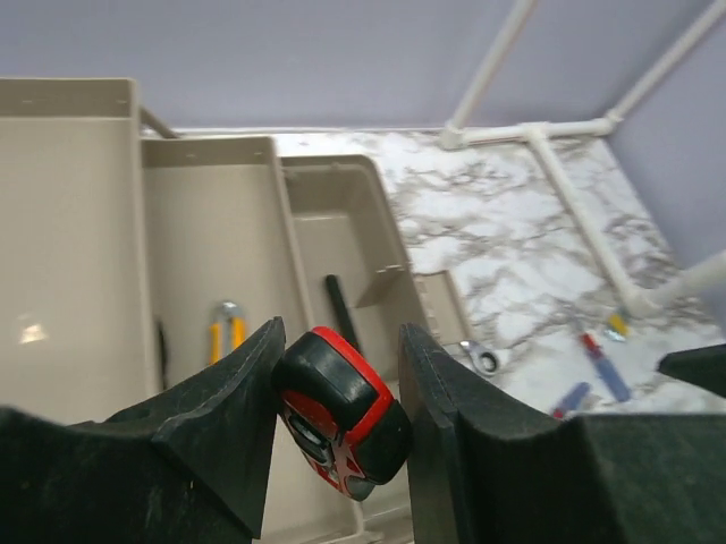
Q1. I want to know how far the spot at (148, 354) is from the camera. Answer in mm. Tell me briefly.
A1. Estimated at 277 mm.

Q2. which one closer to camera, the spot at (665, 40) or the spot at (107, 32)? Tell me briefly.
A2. Looks like the spot at (107, 32).

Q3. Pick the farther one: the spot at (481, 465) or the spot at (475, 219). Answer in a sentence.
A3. The spot at (475, 219) is the farther one.

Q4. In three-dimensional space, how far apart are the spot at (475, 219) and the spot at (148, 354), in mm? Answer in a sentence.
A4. I get 553 mm.

